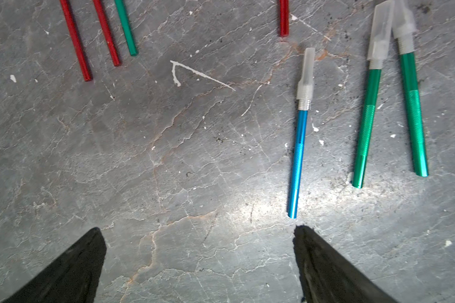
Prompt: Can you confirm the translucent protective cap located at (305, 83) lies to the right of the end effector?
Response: Yes.

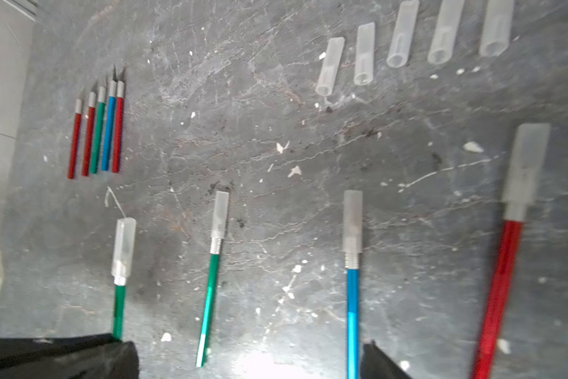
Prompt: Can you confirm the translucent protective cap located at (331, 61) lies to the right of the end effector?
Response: Yes.

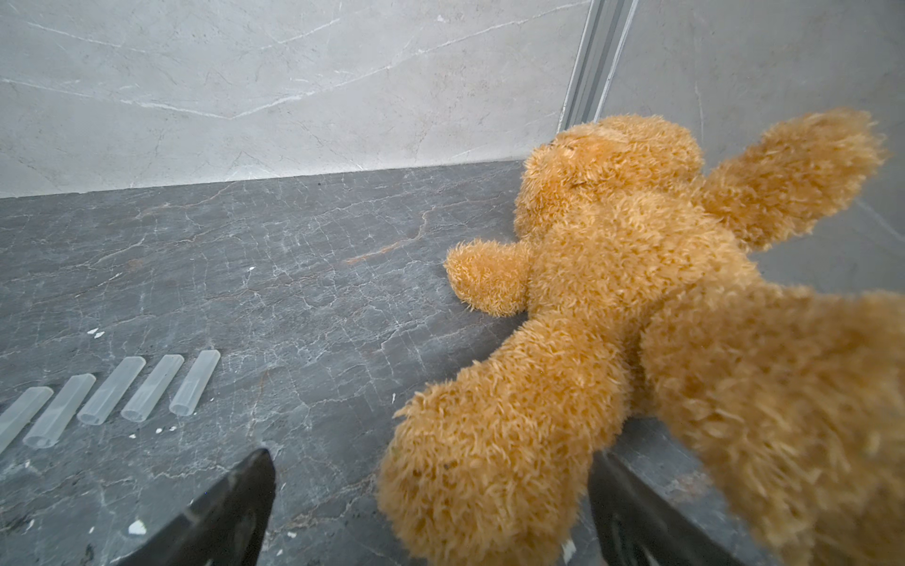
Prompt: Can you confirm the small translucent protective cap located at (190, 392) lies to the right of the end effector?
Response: No.

